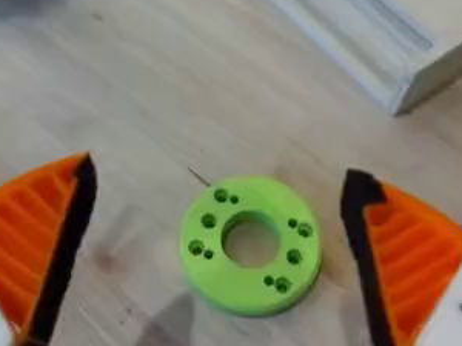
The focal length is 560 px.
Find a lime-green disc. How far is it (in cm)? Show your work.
Location: (253, 291)
Edge pixels: (180, 253), (318, 239)
Apparent size = sqrt((318 - 180)^2 + (253 - 239)^2) = 139 px
Actual size ≈ 8.5 cm
Distance = focal length * actual size / apparent size = 560 * 8.5 / 139 = 34.2 cm
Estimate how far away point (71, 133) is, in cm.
41.1
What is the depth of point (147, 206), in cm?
38.3
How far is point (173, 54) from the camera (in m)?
0.443
